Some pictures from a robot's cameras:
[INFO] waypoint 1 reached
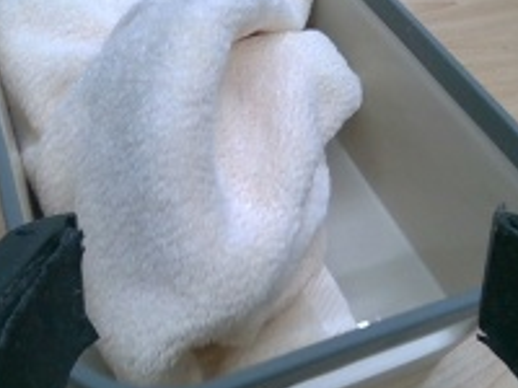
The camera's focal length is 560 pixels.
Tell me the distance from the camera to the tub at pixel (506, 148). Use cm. 23.4 cm
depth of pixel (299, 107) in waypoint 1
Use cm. 22.7 cm
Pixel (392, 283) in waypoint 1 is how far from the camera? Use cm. 27.5 cm
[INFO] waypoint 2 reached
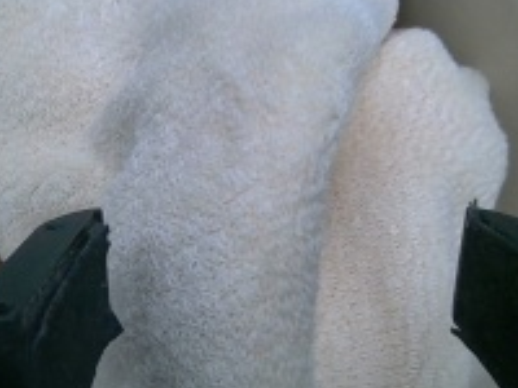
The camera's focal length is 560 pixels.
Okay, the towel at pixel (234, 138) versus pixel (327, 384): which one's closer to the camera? the towel at pixel (234, 138)
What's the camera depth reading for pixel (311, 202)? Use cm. 11.2 cm
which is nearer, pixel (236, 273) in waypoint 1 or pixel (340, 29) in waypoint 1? pixel (236, 273) in waypoint 1
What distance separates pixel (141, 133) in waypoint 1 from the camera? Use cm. 17.9 cm
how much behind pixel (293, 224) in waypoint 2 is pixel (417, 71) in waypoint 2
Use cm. 5.7 cm
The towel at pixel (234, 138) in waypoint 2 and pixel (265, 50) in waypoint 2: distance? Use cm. 2.4 cm
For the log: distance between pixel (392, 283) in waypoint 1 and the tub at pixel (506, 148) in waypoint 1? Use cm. 8.2 cm
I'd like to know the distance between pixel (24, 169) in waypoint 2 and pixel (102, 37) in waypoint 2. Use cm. 4.8 cm
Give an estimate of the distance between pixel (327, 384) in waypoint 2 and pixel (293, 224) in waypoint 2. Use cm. 5.0 cm
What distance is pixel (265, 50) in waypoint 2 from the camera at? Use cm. 12.6 cm
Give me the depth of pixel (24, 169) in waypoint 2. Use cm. 15.3 cm
